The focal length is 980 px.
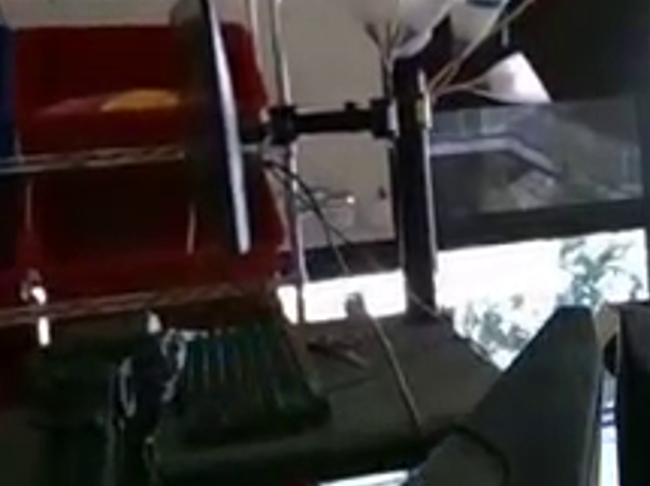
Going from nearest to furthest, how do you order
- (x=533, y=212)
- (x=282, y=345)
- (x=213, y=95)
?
(x=213, y=95) → (x=282, y=345) → (x=533, y=212)

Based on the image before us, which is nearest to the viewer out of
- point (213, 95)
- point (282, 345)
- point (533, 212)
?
point (213, 95)

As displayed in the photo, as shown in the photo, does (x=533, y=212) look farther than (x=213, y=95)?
Yes

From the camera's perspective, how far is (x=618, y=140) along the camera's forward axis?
11.612 feet

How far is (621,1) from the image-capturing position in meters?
3.50

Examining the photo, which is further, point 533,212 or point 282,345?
point 533,212

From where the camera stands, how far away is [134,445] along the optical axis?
70.8 centimetres

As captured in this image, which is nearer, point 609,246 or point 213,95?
point 213,95

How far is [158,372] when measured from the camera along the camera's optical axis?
0.71 metres

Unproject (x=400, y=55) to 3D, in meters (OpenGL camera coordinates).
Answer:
(0.209, 0.509, -2.649)

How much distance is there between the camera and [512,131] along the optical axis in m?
3.52

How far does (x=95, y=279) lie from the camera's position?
241.5 centimetres

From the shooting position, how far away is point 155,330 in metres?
0.72

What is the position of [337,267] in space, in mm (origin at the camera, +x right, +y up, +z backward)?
(53, -76, -3292)

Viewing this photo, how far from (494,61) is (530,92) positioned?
13.9 cm

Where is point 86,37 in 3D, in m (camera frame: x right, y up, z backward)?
(-0.610, 0.545, -2.718)

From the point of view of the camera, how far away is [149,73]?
2.67m

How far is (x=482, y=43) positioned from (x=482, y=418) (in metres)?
2.59

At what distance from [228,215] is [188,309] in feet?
4.00

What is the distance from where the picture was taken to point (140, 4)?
281.1cm

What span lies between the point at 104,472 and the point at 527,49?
3114 millimetres

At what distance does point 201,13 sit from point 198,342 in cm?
46.7

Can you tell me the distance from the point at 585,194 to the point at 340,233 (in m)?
0.96
